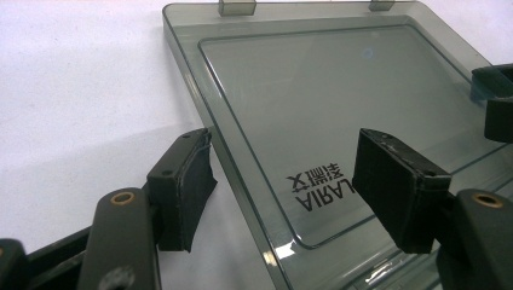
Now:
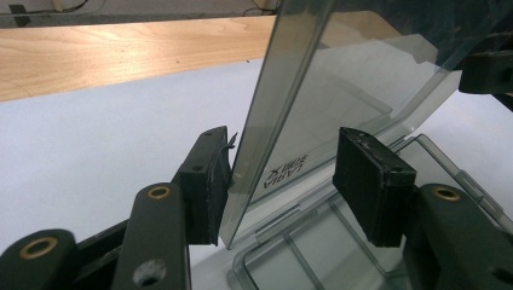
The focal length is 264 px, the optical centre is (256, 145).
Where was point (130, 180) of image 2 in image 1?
[150, 154]
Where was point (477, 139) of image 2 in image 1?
out of view
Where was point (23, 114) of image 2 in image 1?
out of view
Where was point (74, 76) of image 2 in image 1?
out of view
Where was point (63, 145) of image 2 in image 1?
[55, 84]
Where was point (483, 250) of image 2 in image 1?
on the gripper
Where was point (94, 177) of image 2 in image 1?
[97, 141]
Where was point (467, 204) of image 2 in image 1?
on the gripper
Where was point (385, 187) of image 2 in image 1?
on the gripper
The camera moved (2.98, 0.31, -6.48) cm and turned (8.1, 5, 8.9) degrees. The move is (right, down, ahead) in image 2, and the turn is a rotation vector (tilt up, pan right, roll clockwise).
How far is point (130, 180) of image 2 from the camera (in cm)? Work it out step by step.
Same point in image 1: (150, 154)
Lens distortion: small
With the camera's turn undone = (150, 154) rotated by (-8.1, -5, -8.9) degrees = (126, 212)
Parallax in y = 212 - 180 = 32 px
Pixels from centre = 212 - 145 = 67 px
Depth = (focal length · move down - pixels from centre · move ahead) / parallax = (264 · 0.31 - 67 · (-6.48)) / 32 = (81.84 - (-434.16)) / 32 = 516 / 32 = 16.1 cm
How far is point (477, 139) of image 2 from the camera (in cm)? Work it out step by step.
Same point in image 1: out of view, so can't triangulate
Depth ≈ 33.1 cm
